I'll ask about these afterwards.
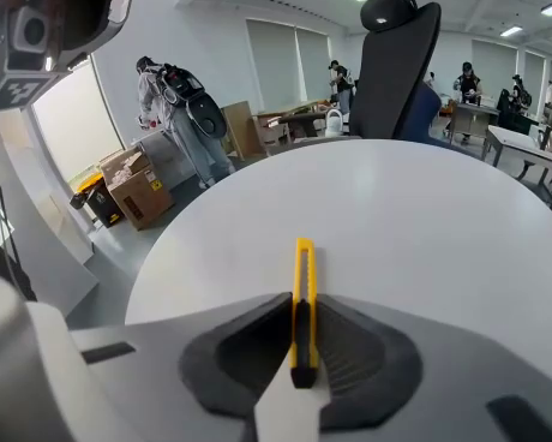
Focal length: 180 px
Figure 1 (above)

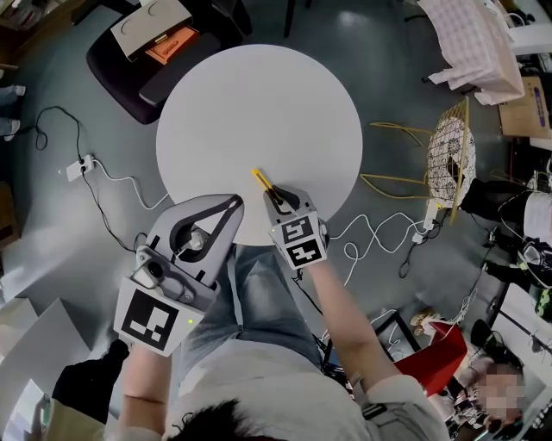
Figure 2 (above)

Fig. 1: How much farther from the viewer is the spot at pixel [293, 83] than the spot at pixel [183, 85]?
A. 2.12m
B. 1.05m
A. 2.12m
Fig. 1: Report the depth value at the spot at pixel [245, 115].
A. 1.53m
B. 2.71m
B. 2.71m
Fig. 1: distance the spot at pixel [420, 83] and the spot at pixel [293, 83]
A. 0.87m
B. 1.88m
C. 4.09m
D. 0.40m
C. 4.09m
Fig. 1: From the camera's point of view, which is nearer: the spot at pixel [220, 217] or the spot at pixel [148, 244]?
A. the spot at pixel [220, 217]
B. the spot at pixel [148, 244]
A. the spot at pixel [220, 217]
